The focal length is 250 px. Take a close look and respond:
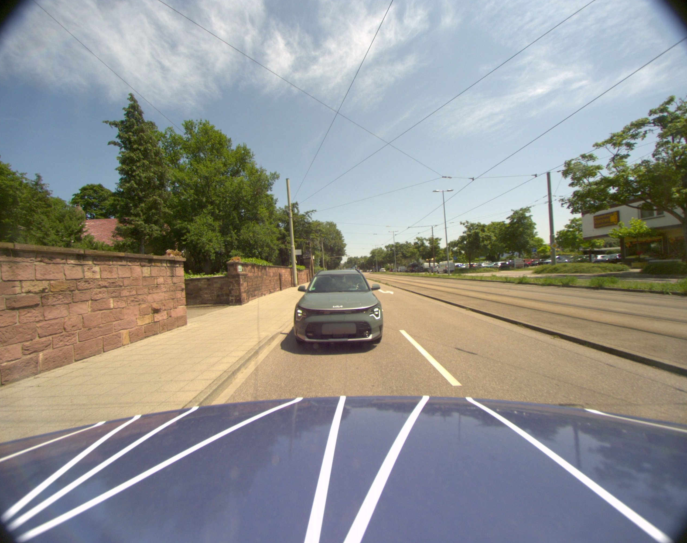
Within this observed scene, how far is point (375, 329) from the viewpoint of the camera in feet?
15.1

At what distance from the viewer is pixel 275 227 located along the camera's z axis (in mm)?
37124

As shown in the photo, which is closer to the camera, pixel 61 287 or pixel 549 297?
pixel 61 287

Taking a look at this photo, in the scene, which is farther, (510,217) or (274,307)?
(510,217)

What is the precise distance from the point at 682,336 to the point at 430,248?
58621 millimetres

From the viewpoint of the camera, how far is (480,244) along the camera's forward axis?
135ft

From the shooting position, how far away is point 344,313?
459 cm

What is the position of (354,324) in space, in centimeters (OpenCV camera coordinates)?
(19, 96, 444)

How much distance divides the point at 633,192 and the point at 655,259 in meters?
8.51

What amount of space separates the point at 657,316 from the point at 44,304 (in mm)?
13181

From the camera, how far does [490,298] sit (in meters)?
11.6

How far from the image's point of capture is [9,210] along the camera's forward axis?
24030mm

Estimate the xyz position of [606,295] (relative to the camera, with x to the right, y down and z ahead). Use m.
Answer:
(10.78, 0.98, 10.08)

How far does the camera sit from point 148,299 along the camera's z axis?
19.3ft

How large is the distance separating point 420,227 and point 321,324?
2233cm

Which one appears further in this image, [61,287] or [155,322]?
[155,322]

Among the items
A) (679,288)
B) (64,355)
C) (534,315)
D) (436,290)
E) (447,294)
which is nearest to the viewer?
(64,355)

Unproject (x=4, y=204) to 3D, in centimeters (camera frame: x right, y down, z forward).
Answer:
(-3169, -628, 2297)

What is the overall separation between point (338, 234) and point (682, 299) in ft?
234

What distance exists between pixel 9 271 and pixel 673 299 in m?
16.6

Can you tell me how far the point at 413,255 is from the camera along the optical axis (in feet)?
241

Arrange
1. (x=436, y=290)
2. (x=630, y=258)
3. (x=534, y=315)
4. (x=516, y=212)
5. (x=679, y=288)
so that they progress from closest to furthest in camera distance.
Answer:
(x=534, y=315) → (x=679, y=288) → (x=436, y=290) → (x=630, y=258) → (x=516, y=212)

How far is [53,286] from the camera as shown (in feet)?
13.0
